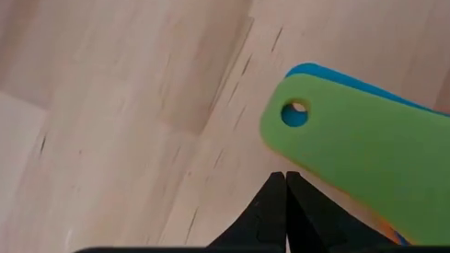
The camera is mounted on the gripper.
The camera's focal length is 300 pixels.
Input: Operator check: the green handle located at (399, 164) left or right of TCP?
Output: right
